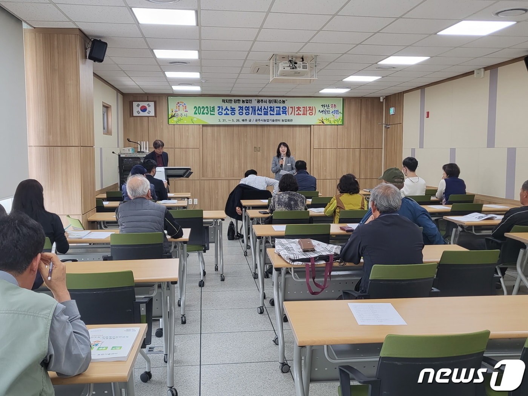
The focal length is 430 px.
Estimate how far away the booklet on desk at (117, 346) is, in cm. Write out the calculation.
Edges: (88, 330), (140, 328)
Physical size: about 20.6 cm
Apparent size = sqrt((140 - 88)^2 + (330 - 328)^2) = 52 px
Distance from the camera = focal length * physical size / apparent size = 430 * 20.6 / 52 = 170.3 cm
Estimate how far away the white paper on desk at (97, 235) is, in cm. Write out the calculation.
Edges: (83, 237), (114, 232)
Physical size: about 29.3 cm
Apparent size = sqrt((114 - 83)^2 + (237 - 232)^2) = 31 px
Distance from the camera = focal length * physical size / apparent size = 430 * 29.3 / 31 = 406.4 cm
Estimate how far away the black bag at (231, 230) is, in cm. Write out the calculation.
Edges: (231, 221), (231, 240)
Physical size: about 33.6 cm
Apparent size = 240 - 221 = 19 px
Distance from the camera = focal length * physical size / apparent size = 430 * 33.6 / 19 = 760.4 cm
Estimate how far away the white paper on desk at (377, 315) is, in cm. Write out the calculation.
Edges: (348, 303), (406, 324)
Physical size: about 29.7 cm
Apparent size = sqrt((406 - 348)^2 + (324 - 303)^2) = 62 px
Distance from the camera = focal length * physical size / apparent size = 430 * 29.7 / 62 = 206.0 cm
